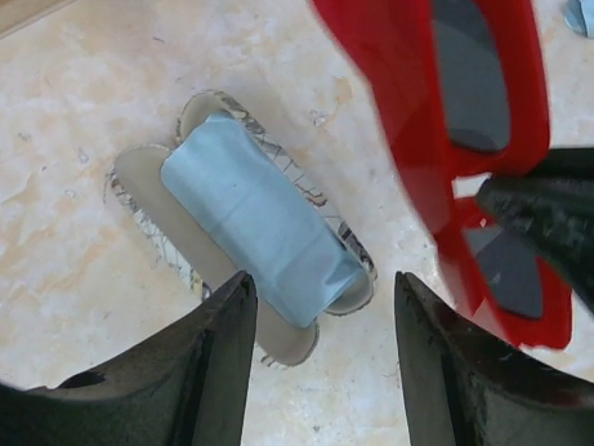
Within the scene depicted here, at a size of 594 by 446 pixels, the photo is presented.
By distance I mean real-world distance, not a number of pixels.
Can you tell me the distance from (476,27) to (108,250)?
0.919 feet

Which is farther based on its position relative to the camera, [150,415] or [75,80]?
[75,80]

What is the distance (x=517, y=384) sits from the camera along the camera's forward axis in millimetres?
70

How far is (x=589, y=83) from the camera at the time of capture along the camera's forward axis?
0.354 meters

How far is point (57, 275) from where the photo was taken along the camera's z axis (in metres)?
0.321

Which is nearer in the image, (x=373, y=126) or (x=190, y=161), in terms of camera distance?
(x=190, y=161)

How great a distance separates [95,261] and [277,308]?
0.119 metres

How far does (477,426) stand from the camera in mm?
67

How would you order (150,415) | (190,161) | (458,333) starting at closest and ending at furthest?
(150,415)
(458,333)
(190,161)

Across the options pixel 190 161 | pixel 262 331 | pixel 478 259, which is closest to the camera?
pixel 478 259

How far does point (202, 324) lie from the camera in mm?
104

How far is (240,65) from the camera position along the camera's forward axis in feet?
1.113

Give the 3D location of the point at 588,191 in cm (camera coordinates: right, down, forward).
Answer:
(6.4, -0.7, 10.7)

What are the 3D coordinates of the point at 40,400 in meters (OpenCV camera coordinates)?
(-0.022, 0.015, 0.043)

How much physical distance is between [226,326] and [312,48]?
0.905 ft

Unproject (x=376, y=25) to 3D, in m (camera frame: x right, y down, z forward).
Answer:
(0.016, -0.040, 0.101)

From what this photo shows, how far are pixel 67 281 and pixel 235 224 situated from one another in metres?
0.111

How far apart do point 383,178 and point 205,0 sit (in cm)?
17.0

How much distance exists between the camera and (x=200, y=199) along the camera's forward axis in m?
0.320

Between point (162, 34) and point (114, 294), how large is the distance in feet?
0.568

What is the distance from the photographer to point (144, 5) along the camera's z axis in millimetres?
338

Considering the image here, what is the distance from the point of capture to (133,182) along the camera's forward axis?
285 mm

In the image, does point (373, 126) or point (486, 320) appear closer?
point (486, 320)
